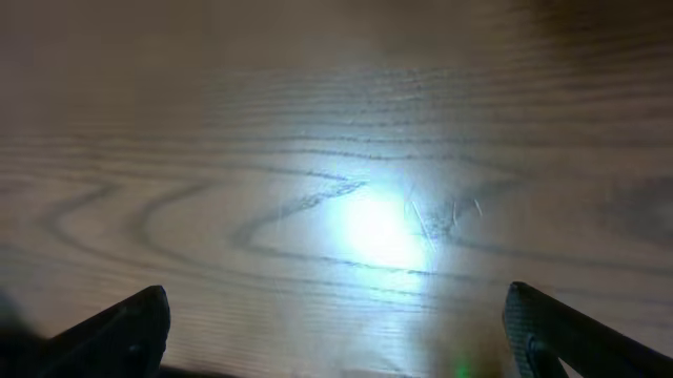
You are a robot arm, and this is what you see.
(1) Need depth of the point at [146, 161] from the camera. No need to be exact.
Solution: Roughly 24 cm.
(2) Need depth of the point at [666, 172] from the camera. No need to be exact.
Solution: Roughly 16 cm.
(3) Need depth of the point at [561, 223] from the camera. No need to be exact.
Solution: Roughly 18 cm.
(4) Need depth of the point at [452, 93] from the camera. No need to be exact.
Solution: Roughly 17 cm.
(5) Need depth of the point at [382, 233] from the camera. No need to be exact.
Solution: Roughly 22 cm.
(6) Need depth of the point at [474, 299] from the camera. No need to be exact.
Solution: Roughly 22 cm.
